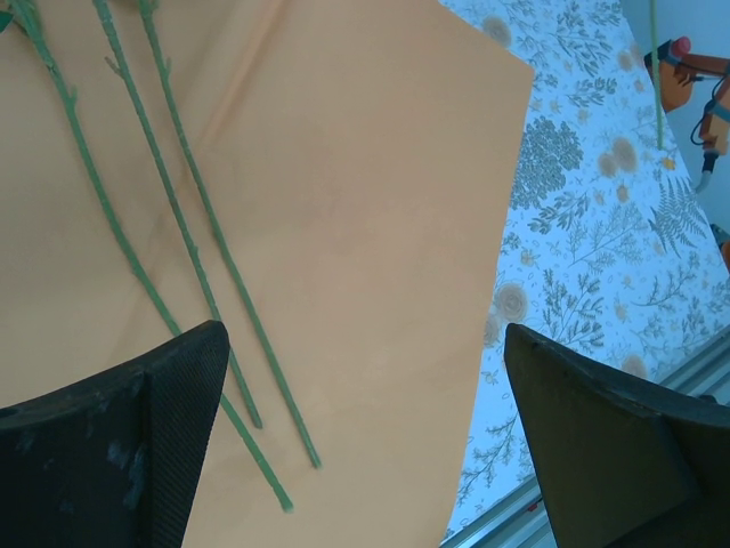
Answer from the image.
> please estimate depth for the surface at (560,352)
around 110 mm
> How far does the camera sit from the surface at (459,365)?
around 389 mm
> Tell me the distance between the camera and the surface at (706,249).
around 586 mm
